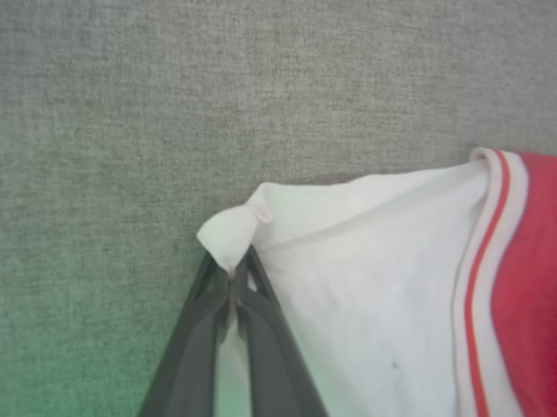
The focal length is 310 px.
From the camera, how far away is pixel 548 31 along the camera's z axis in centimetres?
12.7

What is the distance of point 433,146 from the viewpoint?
0.109m

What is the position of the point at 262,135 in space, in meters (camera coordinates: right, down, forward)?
(-0.005, -0.021, 0.090)

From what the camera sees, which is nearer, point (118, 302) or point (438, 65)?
point (118, 302)

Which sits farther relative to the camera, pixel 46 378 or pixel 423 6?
pixel 423 6

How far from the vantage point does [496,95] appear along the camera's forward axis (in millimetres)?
117

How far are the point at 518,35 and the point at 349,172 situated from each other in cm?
8.9

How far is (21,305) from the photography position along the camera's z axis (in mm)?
72

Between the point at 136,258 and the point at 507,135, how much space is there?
0.434 ft

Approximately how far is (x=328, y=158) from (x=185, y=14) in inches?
2.31

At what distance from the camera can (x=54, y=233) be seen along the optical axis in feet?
0.242

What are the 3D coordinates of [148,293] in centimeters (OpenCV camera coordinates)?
(-3.5, 2.3, 8.2)

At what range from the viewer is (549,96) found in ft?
0.414

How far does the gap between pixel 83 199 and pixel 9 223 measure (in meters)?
0.019

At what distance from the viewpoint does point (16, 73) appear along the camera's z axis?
0.070 metres

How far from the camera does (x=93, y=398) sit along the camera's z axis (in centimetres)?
7.8

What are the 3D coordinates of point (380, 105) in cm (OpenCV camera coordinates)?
(3.2, -3.3, 10.2)

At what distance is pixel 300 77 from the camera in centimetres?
9.3
